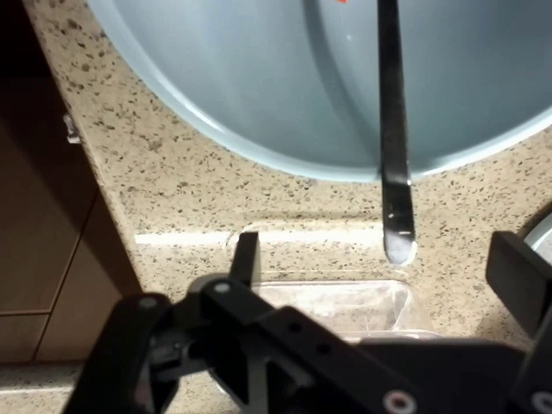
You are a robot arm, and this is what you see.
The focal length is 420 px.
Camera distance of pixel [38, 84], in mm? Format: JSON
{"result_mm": 1023}
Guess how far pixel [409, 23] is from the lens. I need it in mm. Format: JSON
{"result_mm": 194}
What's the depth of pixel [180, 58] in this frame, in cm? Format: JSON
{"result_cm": 15.5}
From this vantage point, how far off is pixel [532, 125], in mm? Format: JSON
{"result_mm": 163}
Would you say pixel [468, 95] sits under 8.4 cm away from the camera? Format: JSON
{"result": false}
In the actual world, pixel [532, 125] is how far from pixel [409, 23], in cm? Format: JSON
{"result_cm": 7.3}
